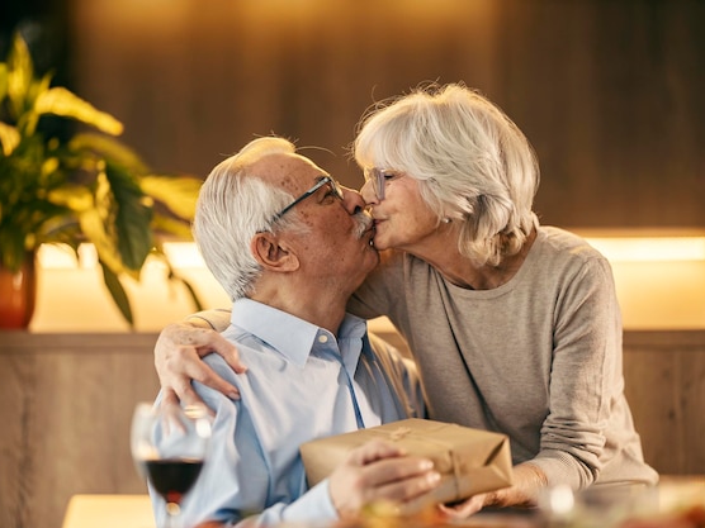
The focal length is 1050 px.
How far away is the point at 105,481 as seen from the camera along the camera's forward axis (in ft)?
10.4

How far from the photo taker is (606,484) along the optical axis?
2.05 m

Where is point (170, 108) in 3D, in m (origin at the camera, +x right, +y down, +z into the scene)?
(-0.67, -0.57, 3.87)

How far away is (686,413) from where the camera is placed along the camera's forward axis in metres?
3.12

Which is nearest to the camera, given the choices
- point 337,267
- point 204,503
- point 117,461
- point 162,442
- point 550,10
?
point 162,442

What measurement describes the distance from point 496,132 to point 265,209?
0.46 m

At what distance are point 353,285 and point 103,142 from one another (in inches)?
70.2

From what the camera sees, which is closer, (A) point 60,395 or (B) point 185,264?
(A) point 60,395

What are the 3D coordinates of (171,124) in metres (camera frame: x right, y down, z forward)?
(-0.67, -0.51, 3.87)

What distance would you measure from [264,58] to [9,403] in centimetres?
154

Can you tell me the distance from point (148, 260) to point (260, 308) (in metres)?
2.01

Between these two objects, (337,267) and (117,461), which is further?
(117,461)

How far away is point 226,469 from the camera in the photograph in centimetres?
159

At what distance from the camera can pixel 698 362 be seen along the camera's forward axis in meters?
3.13

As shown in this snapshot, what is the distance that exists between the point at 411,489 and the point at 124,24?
9.70 feet

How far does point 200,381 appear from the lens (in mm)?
1638

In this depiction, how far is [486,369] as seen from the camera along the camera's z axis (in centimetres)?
201

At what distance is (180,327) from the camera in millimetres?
1820

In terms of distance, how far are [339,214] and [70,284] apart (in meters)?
2.44

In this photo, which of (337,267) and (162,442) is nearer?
(162,442)

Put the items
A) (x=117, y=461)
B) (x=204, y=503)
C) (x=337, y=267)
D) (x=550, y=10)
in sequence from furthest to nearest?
(x=550, y=10) > (x=117, y=461) > (x=337, y=267) > (x=204, y=503)

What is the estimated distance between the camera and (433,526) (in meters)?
1.10

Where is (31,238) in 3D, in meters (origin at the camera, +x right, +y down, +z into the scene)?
(-1.00, -0.08, 3.28)
